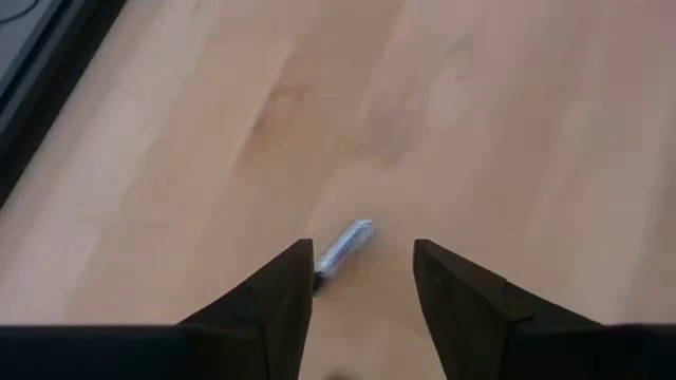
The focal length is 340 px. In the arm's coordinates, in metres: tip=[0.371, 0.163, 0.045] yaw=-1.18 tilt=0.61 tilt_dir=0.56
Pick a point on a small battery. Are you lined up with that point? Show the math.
Small battery: at (353, 238)
Going straight down, the gripper lands at: (376, 262)
Error right in the picture ≈ -0.011 m
Error up in the picture ≈ 0.012 m
Picture right, in the arm's axes = (cos(yaw), sin(yaw)) = (cos(-1.18), sin(-1.18)) = (0.381, -0.925)
Picture up, in the arm's axes = (-sin(yaw), cos(yaw)) = (0.925, 0.381)
Move = error right × picture right + error up × picture up = -0.011 × (0.381, -0.925) + 0.012 × (0.925, 0.381) = (0.007, 0.015) m
New position = tip + move = (0.371, 0.163) + (0.007, 0.015) = (0.378, 0.178) m
Length of the move = √(0.007² + 0.015²) = 0.017 m
Lined up (within 0.02 m)? 0.017 < 0.02, so yes
